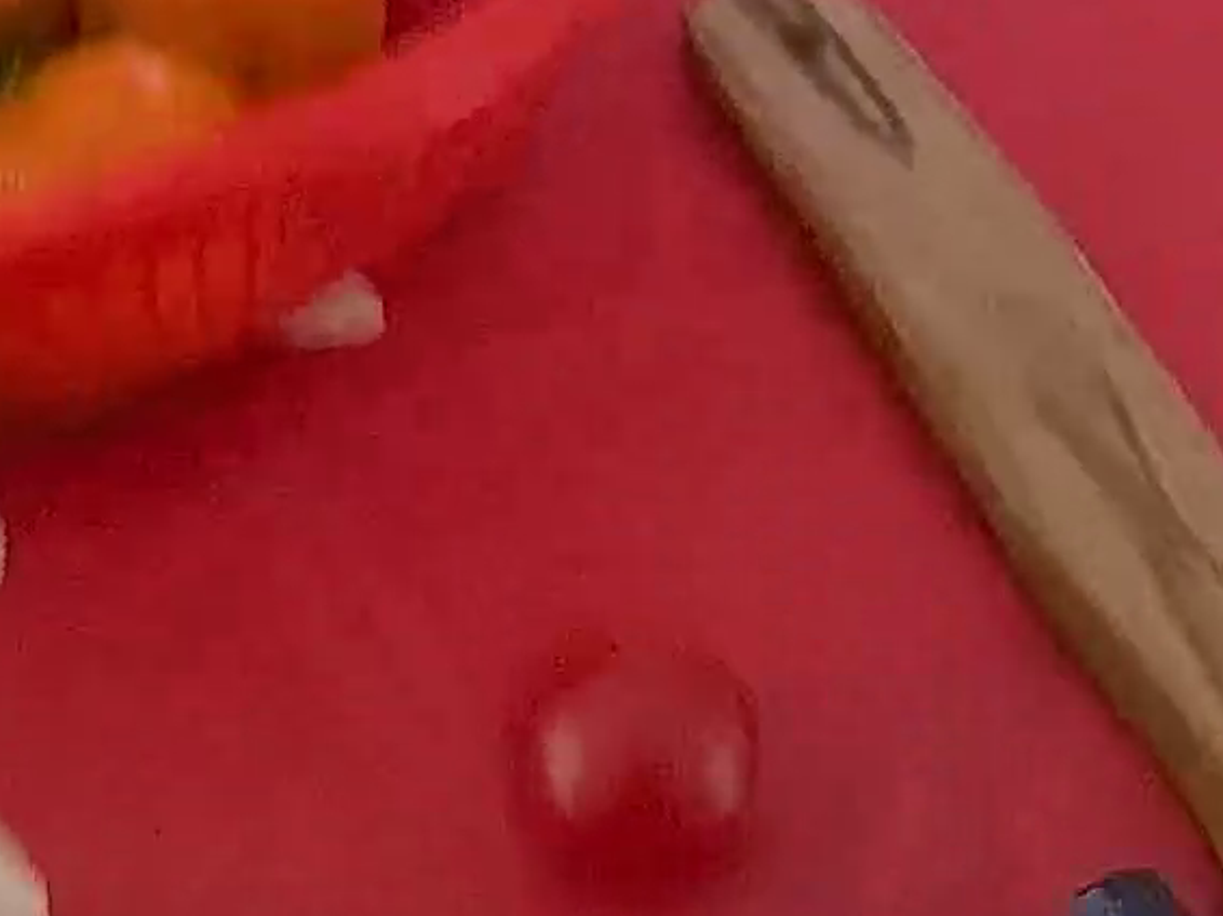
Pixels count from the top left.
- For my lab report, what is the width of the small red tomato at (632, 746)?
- 0.8 in
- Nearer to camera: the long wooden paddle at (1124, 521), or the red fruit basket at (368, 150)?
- the red fruit basket
